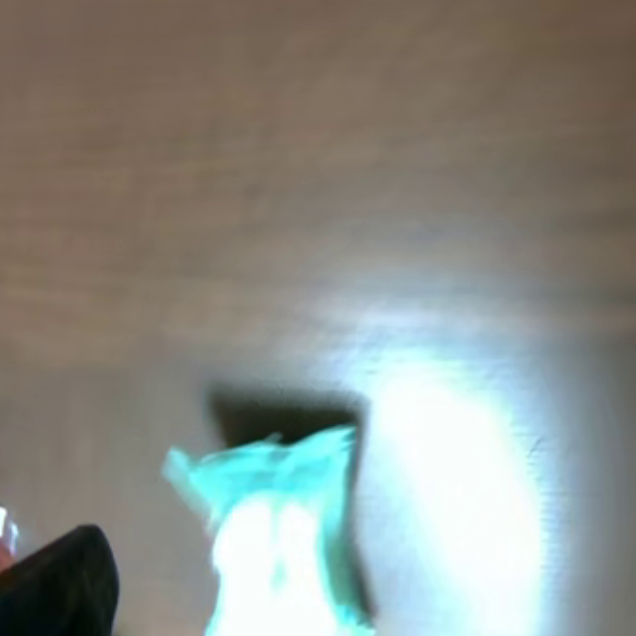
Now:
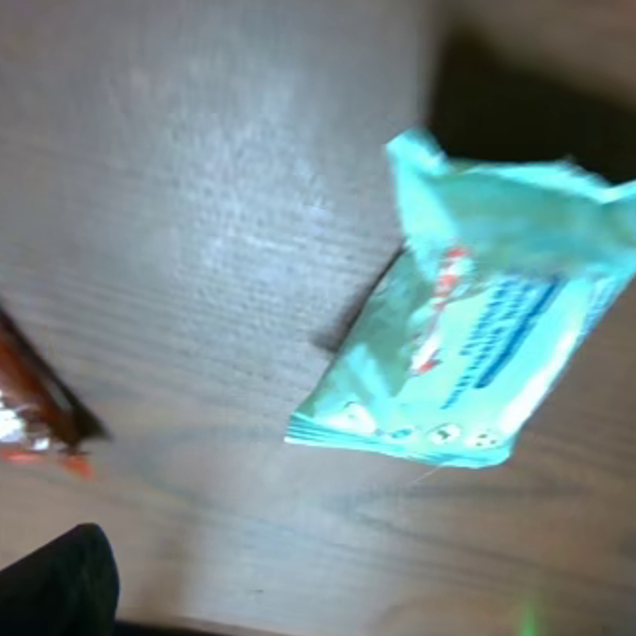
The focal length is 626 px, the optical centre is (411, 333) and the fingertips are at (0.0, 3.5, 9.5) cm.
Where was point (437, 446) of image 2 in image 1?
out of view
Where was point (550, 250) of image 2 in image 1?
[268, 488]
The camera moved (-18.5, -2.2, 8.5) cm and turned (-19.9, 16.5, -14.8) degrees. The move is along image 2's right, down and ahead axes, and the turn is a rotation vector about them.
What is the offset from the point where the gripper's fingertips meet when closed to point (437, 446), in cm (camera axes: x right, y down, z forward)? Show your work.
In image 1: out of view, so can't triangulate
Depth ~ 21.4 cm
Right of the camera = (x - centre x) * depth / focal length = (437 - 411) * 21.4 / 626 = 0.9 cm
Down from the camera = (y - centre y) * depth / focal length = (446 - 333) * 21.4 / 626 = 3.9 cm
Offset = (right, down, depth) - fingertips = (0.9, 3.9, 21.4) - (0.0, 3.5, 9.5) = (0.9, 0.4, 11.9) cm
Would the fingertips close on that exact spot? no
